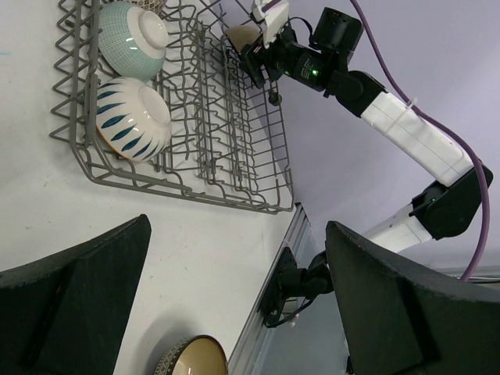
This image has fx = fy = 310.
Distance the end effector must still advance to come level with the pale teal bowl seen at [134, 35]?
12.9 inches
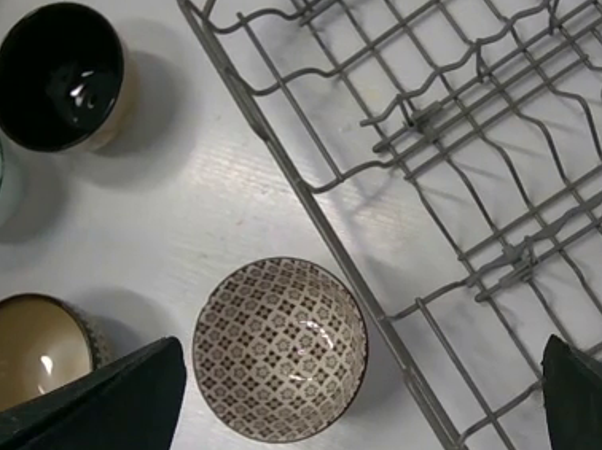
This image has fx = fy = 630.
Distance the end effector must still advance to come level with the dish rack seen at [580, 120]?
10.9 inches
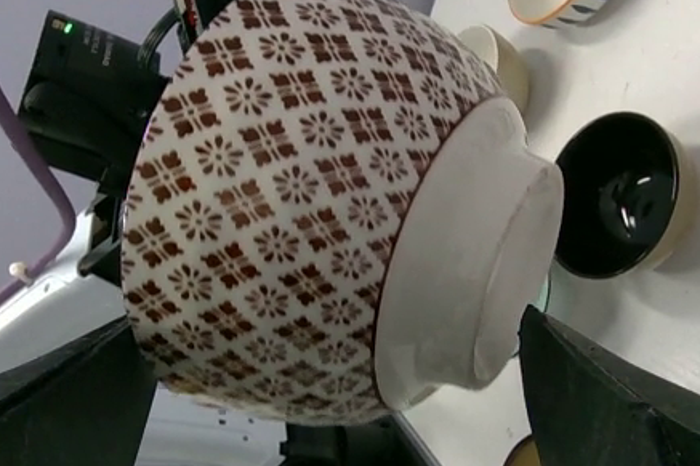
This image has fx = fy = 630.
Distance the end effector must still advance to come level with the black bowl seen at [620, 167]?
9.9 inches
